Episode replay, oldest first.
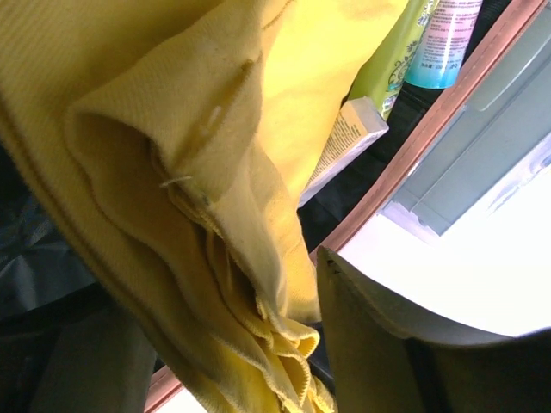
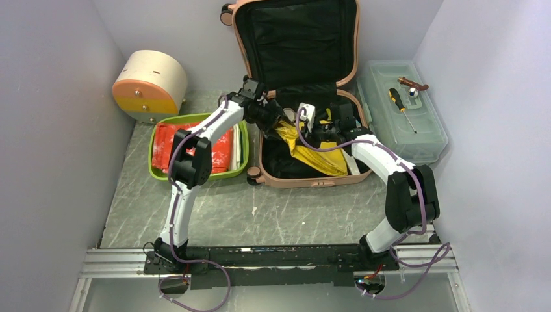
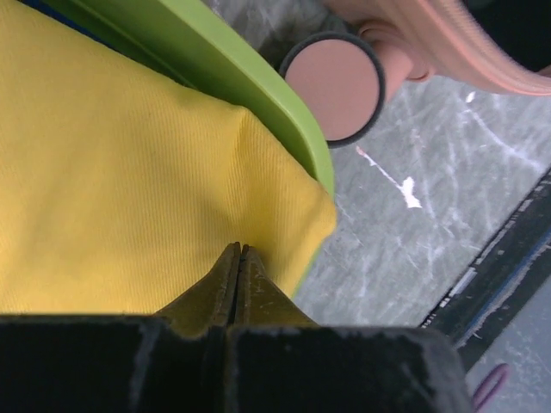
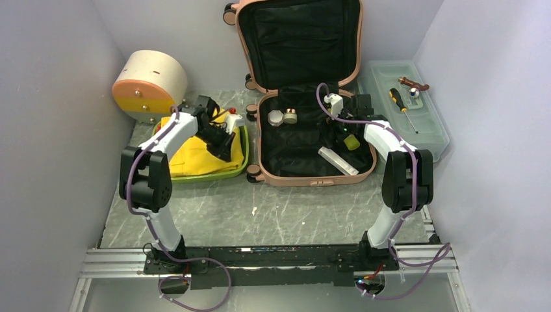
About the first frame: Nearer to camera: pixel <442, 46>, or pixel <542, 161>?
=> pixel <442, 46>
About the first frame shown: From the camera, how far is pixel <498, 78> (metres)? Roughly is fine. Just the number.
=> 0.35
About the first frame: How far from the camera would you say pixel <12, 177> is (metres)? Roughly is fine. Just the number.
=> 0.17
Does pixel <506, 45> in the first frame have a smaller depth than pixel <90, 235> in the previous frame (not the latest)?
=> No.
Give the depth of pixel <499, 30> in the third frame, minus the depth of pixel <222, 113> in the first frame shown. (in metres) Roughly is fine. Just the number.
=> 0.11
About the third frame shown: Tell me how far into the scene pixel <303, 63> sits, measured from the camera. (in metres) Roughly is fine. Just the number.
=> 0.17
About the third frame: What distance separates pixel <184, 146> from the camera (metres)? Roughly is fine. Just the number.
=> 0.13
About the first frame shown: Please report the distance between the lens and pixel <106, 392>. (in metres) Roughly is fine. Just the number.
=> 0.08
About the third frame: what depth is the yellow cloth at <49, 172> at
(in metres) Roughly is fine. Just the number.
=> 0.12
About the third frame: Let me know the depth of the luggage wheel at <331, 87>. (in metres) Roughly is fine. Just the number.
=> 0.18
